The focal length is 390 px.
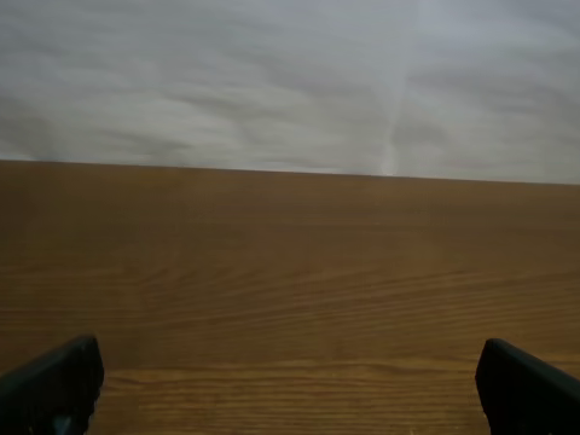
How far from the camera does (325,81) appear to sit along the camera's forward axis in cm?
58.0

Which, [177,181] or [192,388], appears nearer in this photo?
[192,388]

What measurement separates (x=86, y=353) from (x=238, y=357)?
0.233 meters

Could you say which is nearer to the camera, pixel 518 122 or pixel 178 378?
pixel 178 378

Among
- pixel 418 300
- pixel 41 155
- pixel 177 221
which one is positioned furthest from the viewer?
pixel 41 155

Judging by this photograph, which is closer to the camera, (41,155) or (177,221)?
(177,221)

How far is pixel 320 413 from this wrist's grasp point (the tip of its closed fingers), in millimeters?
207

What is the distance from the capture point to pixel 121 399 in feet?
0.883

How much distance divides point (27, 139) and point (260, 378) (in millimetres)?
514

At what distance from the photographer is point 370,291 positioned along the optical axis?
400 mm

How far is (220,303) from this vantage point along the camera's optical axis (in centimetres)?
36.1

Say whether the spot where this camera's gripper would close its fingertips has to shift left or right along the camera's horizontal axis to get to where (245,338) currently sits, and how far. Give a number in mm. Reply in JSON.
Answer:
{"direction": "left", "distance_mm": 36}

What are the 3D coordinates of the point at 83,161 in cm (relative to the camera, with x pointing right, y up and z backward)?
(-31.7, 8.6, -59.7)

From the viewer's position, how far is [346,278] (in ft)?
1.359

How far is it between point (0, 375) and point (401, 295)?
0.346 meters

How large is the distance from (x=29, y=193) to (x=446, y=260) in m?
0.529

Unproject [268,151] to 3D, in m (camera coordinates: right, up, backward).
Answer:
(-0.034, 0.105, -0.627)

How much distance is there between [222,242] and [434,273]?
241mm

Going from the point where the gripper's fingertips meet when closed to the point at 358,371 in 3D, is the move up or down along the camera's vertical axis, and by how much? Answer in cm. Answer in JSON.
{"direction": "down", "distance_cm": 8.7}

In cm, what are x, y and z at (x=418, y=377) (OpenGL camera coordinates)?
(10.2, -12.8, -31.1)

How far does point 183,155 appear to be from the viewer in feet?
2.010

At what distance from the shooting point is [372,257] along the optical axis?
45.4 cm

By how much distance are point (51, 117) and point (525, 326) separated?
0.649m

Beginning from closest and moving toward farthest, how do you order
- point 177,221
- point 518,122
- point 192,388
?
point 192,388 < point 177,221 < point 518,122

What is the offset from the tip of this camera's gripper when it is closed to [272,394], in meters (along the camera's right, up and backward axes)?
(-0.012, -0.094, -0.188)

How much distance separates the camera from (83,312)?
0.335m

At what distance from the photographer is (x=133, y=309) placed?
0.344m
